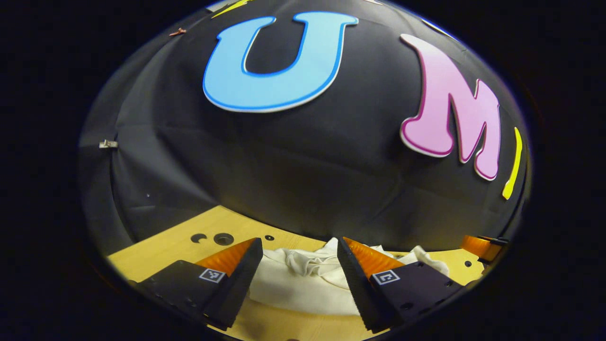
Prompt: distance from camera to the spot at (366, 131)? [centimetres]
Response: ~21.7 cm

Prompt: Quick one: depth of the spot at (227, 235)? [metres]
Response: ~0.348 m

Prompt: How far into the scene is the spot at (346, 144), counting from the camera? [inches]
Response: ~9.3 in

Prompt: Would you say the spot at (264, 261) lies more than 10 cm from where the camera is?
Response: Yep

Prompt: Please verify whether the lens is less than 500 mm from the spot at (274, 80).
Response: Yep

